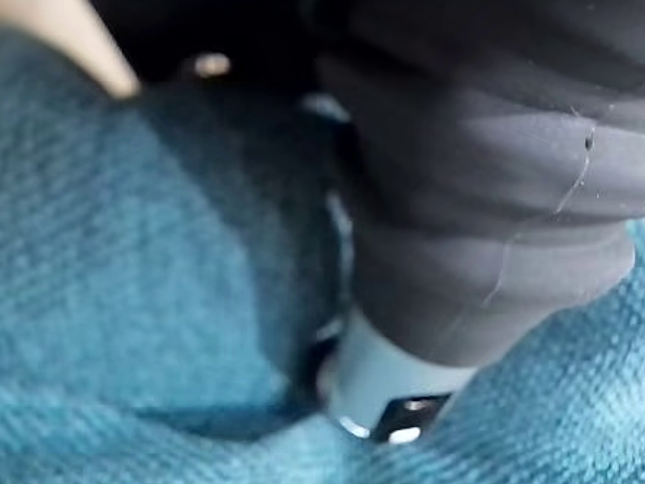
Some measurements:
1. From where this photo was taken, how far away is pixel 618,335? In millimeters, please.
Seen from the camera, pixel 618,335 lies at a depth of 85 millimeters.
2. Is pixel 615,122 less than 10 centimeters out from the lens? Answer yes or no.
yes
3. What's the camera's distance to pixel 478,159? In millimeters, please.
The estimated depth of pixel 478,159 from the camera is 63 millimeters.
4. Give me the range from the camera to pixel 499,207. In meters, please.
Seen from the camera, pixel 499,207 lies at a depth of 0.066 meters.
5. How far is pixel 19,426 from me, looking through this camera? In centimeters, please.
Along the camera's viewing axis, pixel 19,426 is 8.1 centimeters out.
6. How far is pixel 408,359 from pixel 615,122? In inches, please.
The distance from pixel 408,359 to pixel 615,122 is 1.8 inches.
